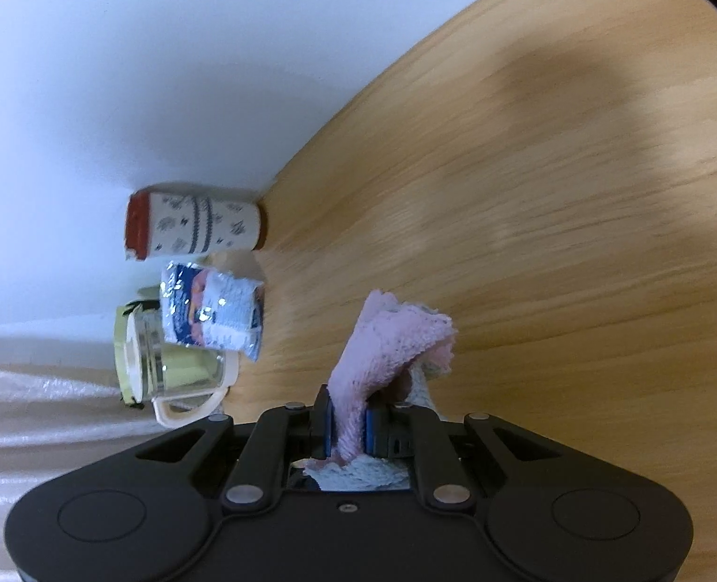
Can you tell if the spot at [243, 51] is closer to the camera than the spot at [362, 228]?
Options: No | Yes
Yes
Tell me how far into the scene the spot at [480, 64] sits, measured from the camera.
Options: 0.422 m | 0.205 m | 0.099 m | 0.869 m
0.205 m
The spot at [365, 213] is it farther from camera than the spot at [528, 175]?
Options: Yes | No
Yes
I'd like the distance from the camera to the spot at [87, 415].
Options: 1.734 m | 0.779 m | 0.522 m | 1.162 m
0.779 m
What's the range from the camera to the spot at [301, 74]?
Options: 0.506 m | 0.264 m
0.264 m
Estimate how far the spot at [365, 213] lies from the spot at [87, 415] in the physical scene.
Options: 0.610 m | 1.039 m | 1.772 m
1.039 m
